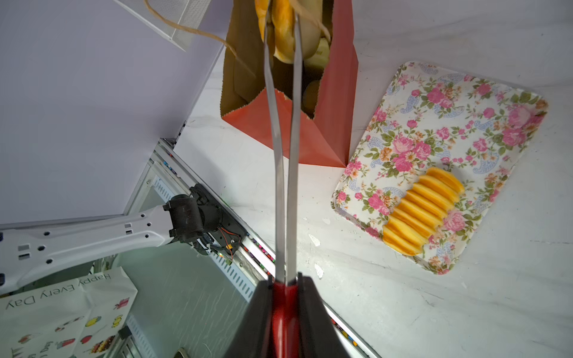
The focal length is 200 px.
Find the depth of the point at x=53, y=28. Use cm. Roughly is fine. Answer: 37 cm
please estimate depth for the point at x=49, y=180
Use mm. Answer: 481 mm
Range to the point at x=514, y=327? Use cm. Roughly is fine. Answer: 30 cm
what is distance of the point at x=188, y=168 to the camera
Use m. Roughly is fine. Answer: 0.59 m
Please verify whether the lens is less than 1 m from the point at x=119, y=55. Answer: yes
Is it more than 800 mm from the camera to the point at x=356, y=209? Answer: no
